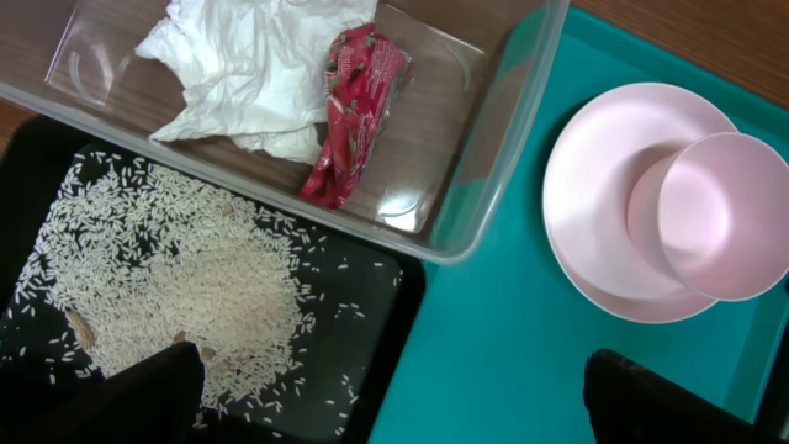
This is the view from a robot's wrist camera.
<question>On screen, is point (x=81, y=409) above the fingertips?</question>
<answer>no</answer>
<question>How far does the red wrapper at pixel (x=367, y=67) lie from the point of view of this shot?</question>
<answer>26.1 cm</answer>
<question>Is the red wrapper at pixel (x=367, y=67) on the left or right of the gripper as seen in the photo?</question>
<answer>left</answer>
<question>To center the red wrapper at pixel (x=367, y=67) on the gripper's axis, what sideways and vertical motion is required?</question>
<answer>left 1.8 cm, up 4.9 cm</answer>
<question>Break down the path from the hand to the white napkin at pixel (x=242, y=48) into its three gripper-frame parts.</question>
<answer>left 9.9 cm, up 6.0 cm, forward 21.0 cm</answer>
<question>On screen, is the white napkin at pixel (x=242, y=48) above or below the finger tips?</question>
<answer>above</answer>
